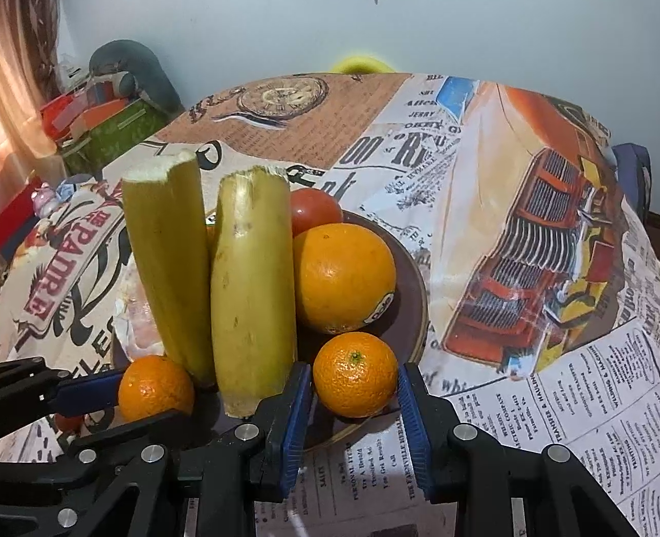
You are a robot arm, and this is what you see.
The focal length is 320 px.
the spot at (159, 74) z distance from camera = 109.9 cm.
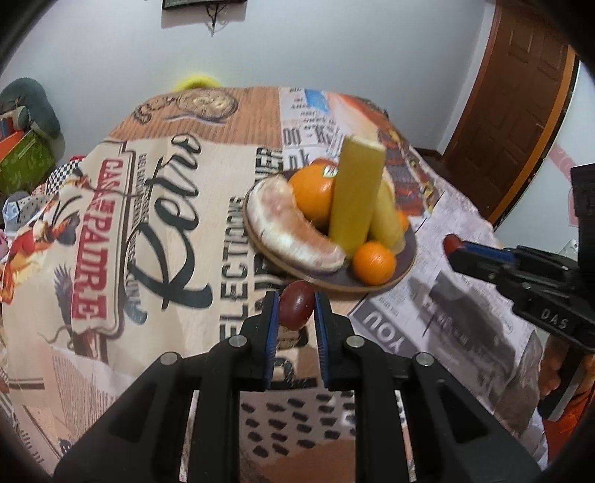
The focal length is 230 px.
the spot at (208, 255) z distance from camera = 19.8 cm.
